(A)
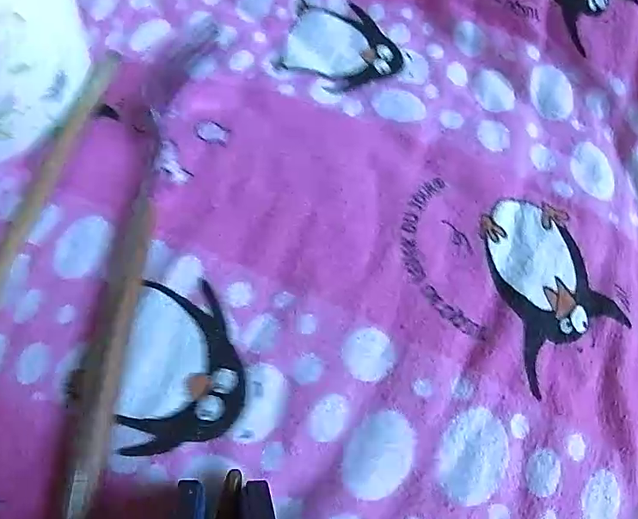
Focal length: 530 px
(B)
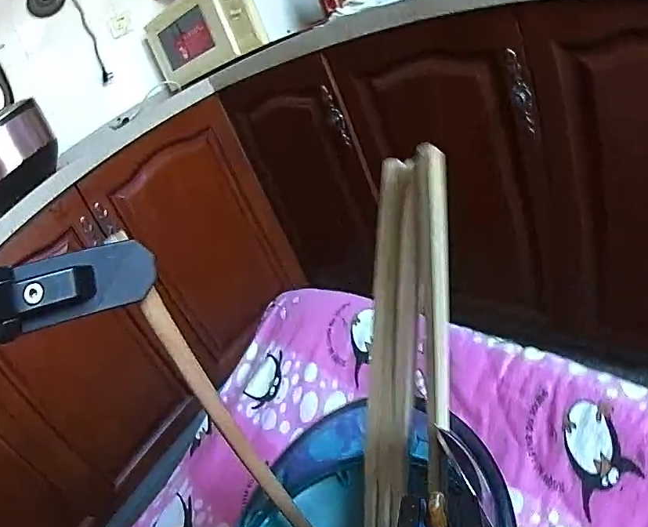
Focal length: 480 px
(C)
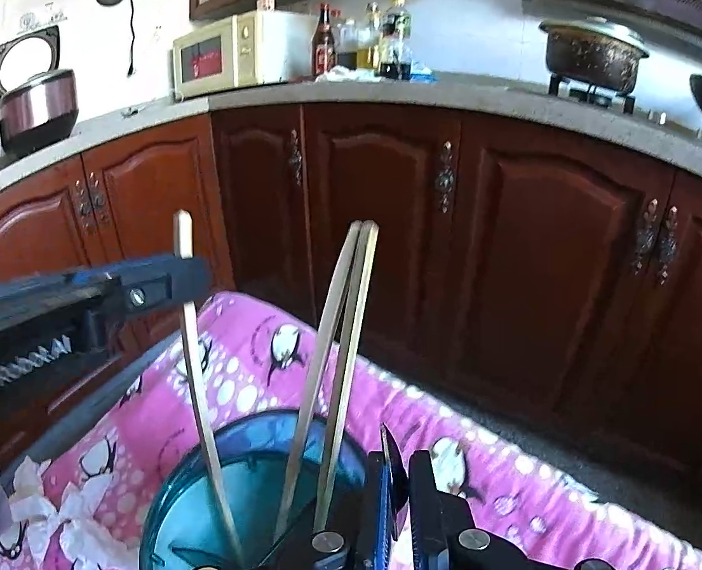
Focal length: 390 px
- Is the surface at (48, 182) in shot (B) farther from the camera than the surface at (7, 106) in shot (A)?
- Yes
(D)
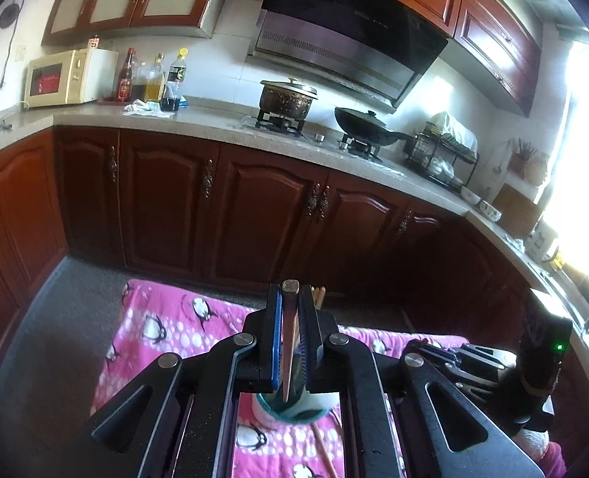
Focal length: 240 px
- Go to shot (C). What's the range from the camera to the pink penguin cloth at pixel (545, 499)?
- 207 millimeters
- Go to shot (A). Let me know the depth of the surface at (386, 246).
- 156 millimeters
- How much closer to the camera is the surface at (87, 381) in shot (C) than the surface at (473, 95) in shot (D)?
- 182 millimeters
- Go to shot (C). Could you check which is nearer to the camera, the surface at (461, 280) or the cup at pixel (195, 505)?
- The cup at pixel (195, 505)
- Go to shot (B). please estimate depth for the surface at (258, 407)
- 391 millimeters
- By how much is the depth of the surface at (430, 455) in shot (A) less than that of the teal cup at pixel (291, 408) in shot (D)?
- 170 millimeters
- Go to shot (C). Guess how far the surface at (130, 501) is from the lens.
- 263 millimeters
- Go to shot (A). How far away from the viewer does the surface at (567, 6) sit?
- 184 millimeters
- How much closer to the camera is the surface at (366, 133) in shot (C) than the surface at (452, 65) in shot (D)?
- 208 millimeters
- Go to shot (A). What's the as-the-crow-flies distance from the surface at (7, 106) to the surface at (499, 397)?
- 193 millimeters
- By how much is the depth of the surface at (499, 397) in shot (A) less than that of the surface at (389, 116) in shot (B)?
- 778 millimeters
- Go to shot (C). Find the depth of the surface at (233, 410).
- 332 millimeters
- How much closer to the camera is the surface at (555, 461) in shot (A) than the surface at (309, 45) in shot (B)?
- 791 millimeters
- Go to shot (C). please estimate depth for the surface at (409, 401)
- 292 millimeters
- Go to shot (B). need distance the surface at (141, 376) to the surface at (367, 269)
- 632 millimeters
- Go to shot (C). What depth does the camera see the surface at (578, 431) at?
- 782 millimeters
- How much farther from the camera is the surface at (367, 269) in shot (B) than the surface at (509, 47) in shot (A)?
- 1049 millimeters
